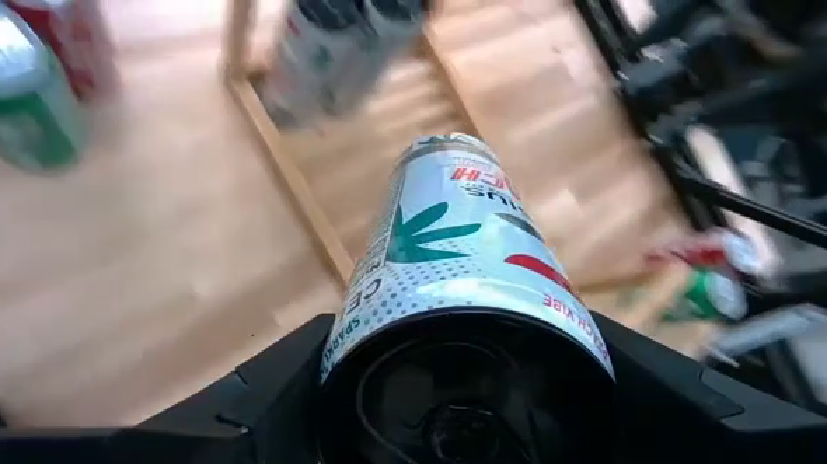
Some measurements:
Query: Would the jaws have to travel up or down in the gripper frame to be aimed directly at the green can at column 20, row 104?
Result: Up.
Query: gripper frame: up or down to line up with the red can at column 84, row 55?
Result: Up.
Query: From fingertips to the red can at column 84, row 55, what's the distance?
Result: About 0.371 m.
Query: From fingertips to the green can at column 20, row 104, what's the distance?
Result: About 0.317 m.
